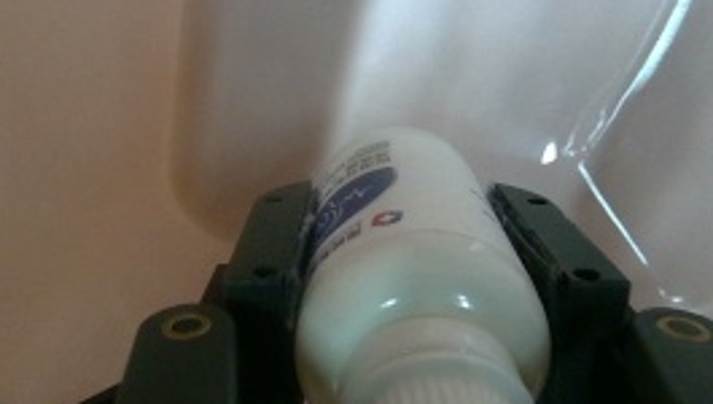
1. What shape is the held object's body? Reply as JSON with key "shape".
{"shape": "cylindrical"}
2. How far would I have to move to get from the point at (687, 321) to the small white bottle at (418, 300) in a straight line (millimetres)?
Roughly 33 mm
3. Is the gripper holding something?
Yes, it is.
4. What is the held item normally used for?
Holding liquids
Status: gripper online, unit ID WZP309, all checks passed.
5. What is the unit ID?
The unit ID is WZP309.
